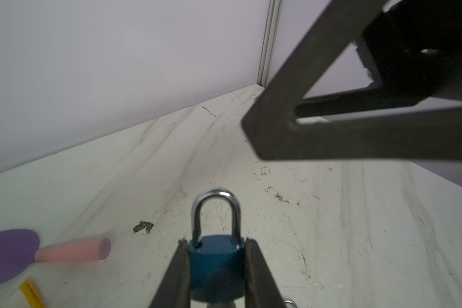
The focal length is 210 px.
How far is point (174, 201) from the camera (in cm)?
39.1
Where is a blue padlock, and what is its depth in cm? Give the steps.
Pixel: (216, 252)
Opposite edges: (188, 245), (245, 245)
Span in pixels = 245 - 188 = 57 px
Actual span ≈ 2.3 cm
Depth = focal length · actual span / span in pixels = 210 · 2.3 / 57 = 8.5 cm
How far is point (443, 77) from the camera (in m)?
0.090
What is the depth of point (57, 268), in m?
0.296
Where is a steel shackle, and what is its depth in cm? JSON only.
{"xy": [235, 215], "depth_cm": 9.1}
